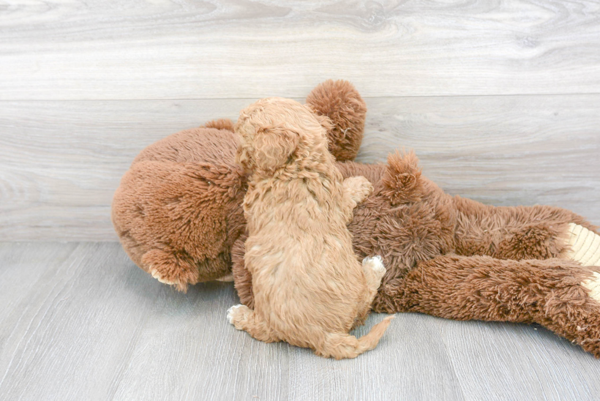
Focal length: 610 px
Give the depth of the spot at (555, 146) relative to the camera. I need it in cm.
Depth: 77.3 cm.
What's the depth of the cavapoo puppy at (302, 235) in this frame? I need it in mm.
Roughly 621 mm.
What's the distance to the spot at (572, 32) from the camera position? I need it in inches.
Roughly 28.4 in from the viewpoint.
